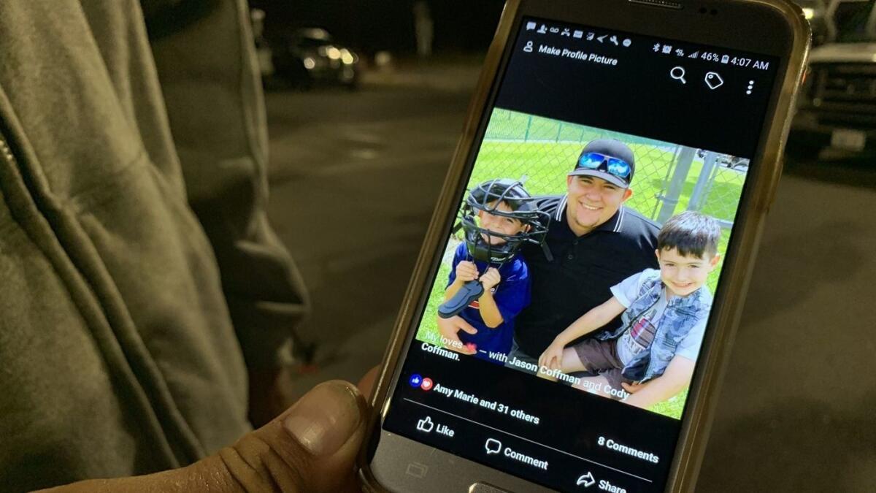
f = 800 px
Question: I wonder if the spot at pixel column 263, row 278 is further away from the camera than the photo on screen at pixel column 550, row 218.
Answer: Yes

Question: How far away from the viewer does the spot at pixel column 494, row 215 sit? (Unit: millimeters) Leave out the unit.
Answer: 210

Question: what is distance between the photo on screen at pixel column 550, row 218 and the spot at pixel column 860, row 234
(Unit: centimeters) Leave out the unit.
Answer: 7

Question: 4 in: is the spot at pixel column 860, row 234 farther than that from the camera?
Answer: Yes

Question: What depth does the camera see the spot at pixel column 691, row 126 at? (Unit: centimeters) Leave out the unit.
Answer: 20

